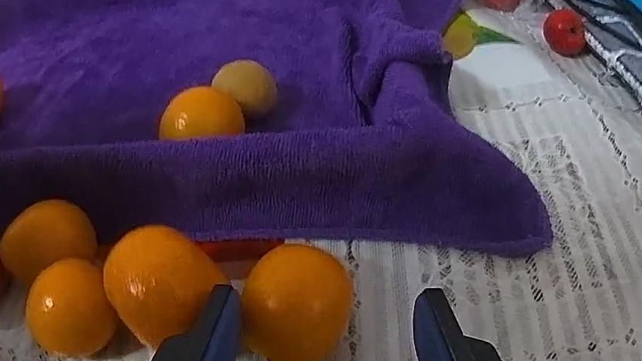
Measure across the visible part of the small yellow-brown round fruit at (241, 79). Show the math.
Physical size ≈ 2.8 cm
Opposite edges: (224, 65), (273, 107)
Size in pixels = sqrt((273 - 224)^2 + (107 - 65)^2) = 65 px
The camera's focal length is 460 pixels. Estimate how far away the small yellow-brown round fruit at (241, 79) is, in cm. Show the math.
Depth = focal length * physical size / size in pixels = 460 * 2.8 / 65 = 19.8 cm
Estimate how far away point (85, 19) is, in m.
0.294
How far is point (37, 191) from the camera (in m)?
0.153
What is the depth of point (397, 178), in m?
0.146
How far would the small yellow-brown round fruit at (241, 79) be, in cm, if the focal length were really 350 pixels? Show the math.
Depth = focal length * physical size / size in pixels = 350 * 2.8 / 65 = 15.1 cm
